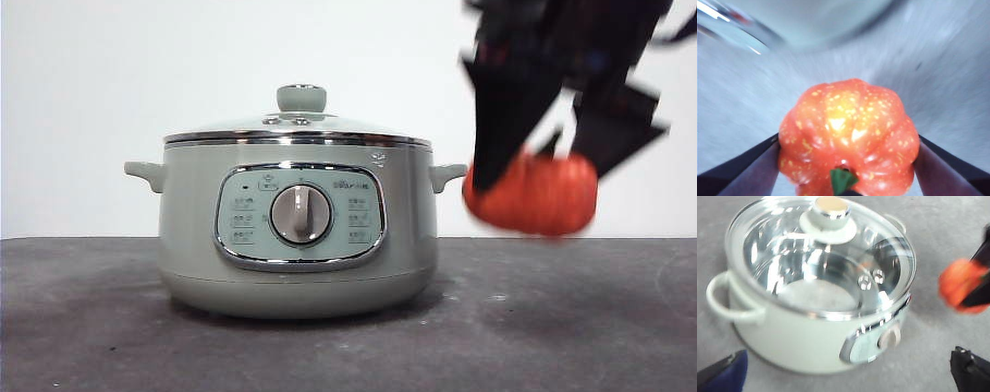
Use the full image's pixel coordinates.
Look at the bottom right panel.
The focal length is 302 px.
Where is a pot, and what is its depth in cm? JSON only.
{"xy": [800, 330], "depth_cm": 32.2}
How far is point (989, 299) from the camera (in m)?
0.38
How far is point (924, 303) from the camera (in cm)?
54.9
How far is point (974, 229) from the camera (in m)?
0.76
